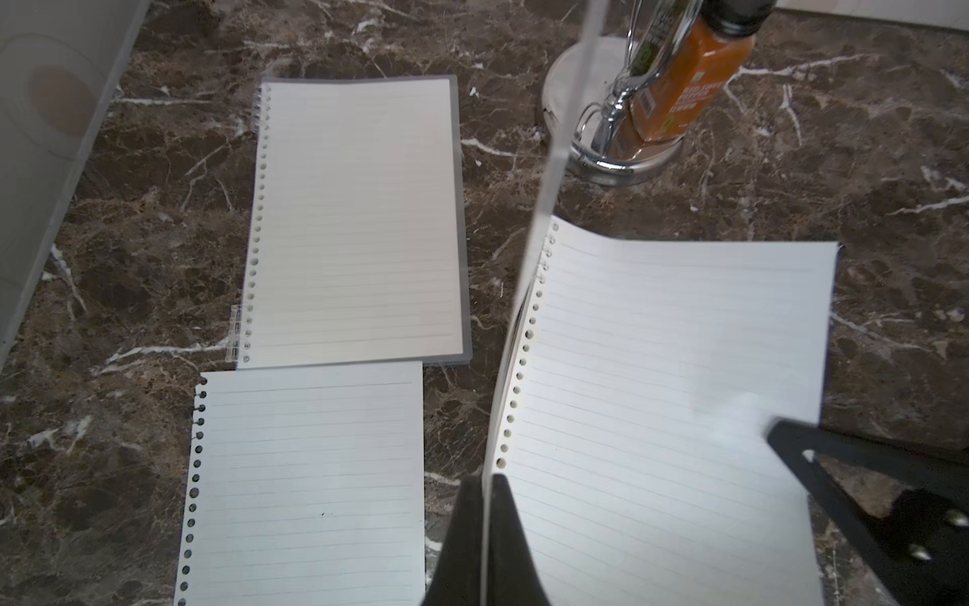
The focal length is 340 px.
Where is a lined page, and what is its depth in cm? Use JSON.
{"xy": [304, 520], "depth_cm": 24.9}
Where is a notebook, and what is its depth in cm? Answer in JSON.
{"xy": [355, 289], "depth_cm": 28.3}
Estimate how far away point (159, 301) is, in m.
0.283
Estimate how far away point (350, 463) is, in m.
0.258
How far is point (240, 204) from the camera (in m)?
0.304
